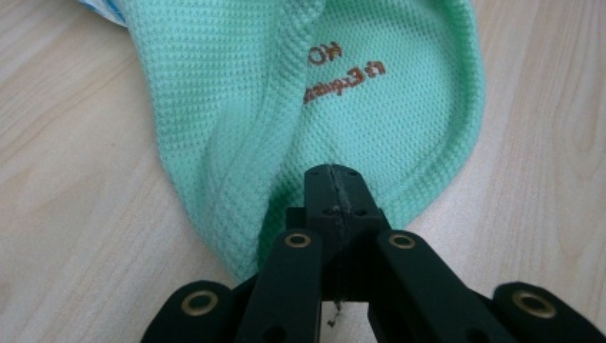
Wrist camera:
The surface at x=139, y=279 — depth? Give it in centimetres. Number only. 10
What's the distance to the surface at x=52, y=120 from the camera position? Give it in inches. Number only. 4
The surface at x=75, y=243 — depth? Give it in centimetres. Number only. 10
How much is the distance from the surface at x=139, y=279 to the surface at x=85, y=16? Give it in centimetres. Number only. 11
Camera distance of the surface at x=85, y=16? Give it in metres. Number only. 0.13
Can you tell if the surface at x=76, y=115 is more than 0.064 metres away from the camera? Yes.
